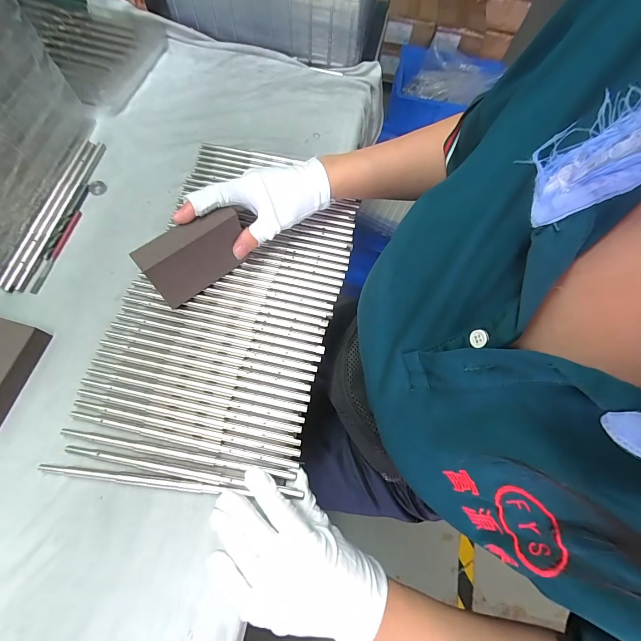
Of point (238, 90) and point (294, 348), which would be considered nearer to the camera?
point (294, 348)

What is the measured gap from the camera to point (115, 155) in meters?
0.423

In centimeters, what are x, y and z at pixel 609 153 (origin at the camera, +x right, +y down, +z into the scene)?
(11.1, -6.4, 12.8)

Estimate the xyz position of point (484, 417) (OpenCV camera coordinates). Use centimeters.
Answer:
(9.1, 5.4, 18.5)

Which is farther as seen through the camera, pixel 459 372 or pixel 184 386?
pixel 184 386

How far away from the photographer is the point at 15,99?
342 mm

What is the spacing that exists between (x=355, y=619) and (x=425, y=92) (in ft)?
4.900

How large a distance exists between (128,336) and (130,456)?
114mm

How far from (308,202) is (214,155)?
0.594 feet

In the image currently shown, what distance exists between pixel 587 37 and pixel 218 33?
20.43 inches

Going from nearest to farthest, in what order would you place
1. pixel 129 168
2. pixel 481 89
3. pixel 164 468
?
pixel 164 468 → pixel 129 168 → pixel 481 89

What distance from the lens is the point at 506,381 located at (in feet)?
0.581

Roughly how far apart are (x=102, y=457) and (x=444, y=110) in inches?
54.73

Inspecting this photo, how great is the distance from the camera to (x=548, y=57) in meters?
0.195

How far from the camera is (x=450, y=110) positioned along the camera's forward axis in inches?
46.40

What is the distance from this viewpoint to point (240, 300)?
13.89 inches

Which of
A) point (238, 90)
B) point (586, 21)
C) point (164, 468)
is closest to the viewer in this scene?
point (586, 21)

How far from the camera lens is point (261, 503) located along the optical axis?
10.84 inches

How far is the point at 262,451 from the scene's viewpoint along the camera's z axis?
300 millimetres

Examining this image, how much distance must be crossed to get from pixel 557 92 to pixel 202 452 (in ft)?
1.155

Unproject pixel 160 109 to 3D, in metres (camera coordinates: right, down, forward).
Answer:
(-0.218, -0.287, 0.452)

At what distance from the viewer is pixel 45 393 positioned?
312 mm

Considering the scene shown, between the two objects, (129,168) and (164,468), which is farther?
(129,168)
